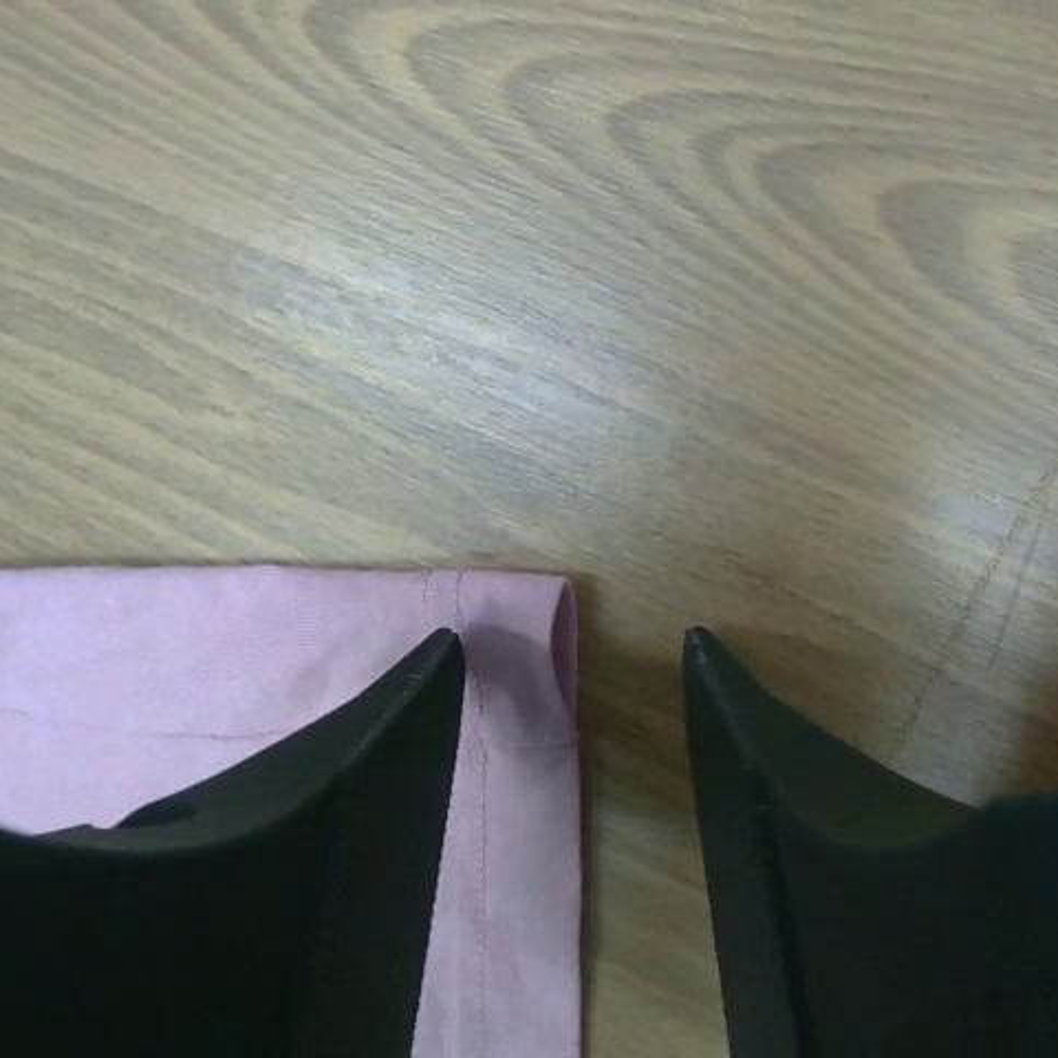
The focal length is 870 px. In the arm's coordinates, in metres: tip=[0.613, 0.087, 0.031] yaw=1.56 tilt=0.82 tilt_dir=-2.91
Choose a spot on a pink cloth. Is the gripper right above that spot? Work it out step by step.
Pink cloth: at (65, 695)
Where the gripper would land: (580, 638)
Gap right in the image ≈ -0.117 m
Gap up in the image ≈ -0.017 m
Image right, in the arm's axes = (cos(yaw), sin(yaw)) = (cos(1.56), sin(1.56)) = (0.011, 1.000)
Image up, in the arm's axes = (-sin(yaw), cos(yaw)) = (-1.000, 0.011)
Move = gap right × image right + gap up × image up = -0.117 × (0.011, 1.000) + (-0.017) × (-1.000, 0.011) = (0.016, -0.117) m
New position = tip + move = (0.613, 0.087) + (0.016, -0.117) = (0.629, -0.030) m
Distance to move = √(0.016² + (-0.117)²) = 0.118 m
Lined up (within 0.02 m)? 0.118 ≥ 0.02, so no
